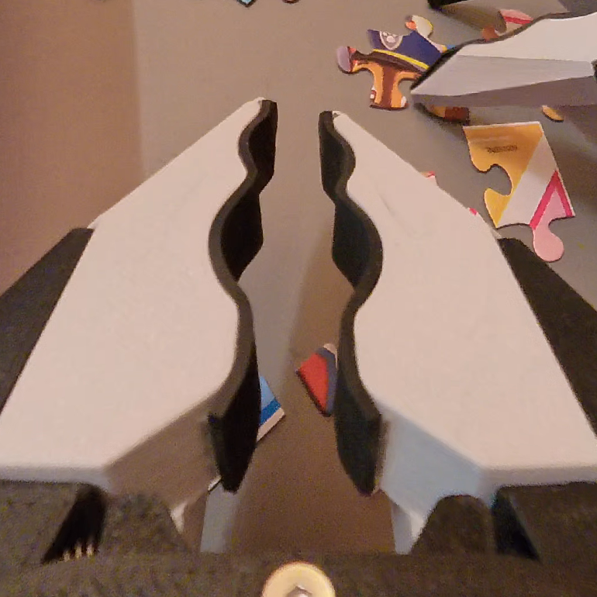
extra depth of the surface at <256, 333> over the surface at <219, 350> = 103 millimetres
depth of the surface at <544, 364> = 78 millimetres
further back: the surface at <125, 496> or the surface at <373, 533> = the surface at <373, 533>
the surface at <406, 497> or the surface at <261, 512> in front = the surface at <406, 497>
